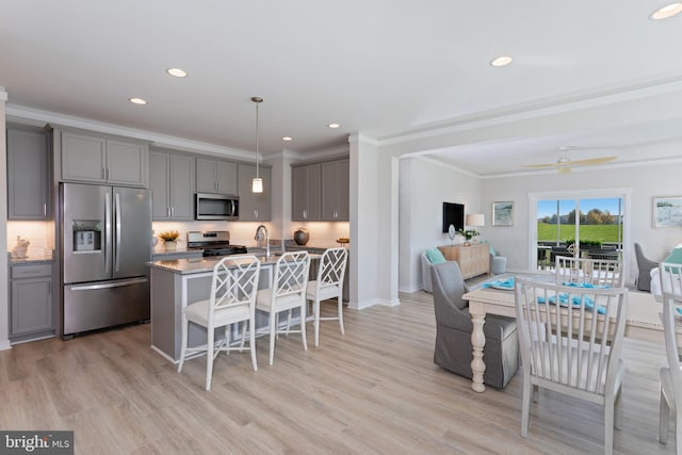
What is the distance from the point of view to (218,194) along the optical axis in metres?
5.49

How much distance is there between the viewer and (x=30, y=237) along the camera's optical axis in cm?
400

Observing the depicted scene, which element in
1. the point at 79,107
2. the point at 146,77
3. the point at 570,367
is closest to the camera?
the point at 570,367

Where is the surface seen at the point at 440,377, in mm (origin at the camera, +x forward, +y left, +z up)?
(2793, -857, -1292)

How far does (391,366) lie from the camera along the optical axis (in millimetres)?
3016

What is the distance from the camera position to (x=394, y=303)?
520cm

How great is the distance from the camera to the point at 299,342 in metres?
3.61

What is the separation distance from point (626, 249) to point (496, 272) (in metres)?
2.62

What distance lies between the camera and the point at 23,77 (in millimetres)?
3027

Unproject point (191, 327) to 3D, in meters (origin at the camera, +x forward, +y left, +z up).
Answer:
(3.19, 1.47, -0.98)

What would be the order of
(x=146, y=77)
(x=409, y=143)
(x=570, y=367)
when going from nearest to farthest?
1. (x=570, y=367)
2. (x=146, y=77)
3. (x=409, y=143)

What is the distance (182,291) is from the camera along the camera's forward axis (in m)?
3.05

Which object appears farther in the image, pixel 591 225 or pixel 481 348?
pixel 591 225

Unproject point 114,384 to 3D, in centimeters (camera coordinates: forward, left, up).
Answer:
(264, 184, -127)

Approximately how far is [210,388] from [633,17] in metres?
4.01

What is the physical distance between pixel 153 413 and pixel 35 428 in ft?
2.25

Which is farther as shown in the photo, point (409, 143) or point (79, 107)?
point (409, 143)

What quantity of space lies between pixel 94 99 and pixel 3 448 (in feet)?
10.6

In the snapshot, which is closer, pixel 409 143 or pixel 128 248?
pixel 128 248

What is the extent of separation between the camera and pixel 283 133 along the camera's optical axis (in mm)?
4969

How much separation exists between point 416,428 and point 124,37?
3.42m

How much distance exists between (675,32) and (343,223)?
4.60m

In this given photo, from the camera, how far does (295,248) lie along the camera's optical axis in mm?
5902
